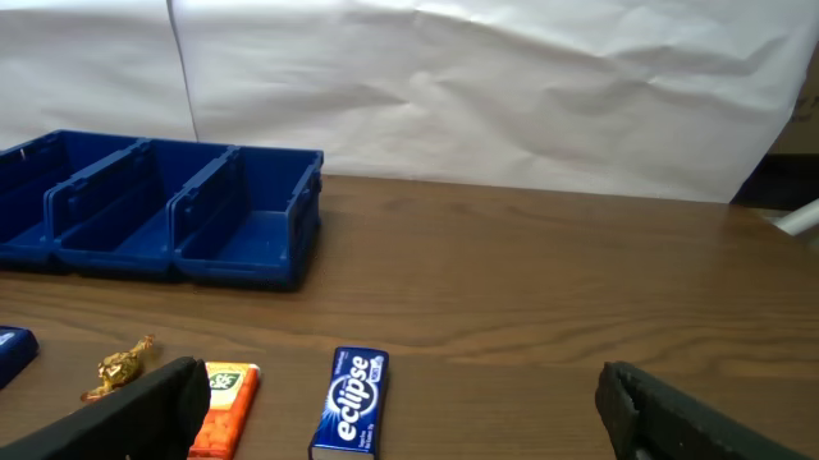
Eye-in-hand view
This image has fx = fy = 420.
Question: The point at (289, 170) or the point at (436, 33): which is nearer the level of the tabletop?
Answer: The point at (289, 170).

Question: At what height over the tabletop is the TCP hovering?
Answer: Approximately 0.167 m.

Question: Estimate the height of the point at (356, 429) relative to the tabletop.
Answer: Approximately 0.024 m.

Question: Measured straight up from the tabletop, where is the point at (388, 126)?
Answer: Approximately 0.084 m.

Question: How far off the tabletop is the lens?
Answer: Approximately 0.243 m.

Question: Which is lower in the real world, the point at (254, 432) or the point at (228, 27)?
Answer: The point at (254, 432).

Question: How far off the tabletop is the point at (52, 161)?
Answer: Approximately 0.061 m.

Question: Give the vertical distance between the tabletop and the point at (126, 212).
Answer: Approximately 0.030 m.

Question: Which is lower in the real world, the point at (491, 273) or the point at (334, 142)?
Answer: The point at (491, 273).

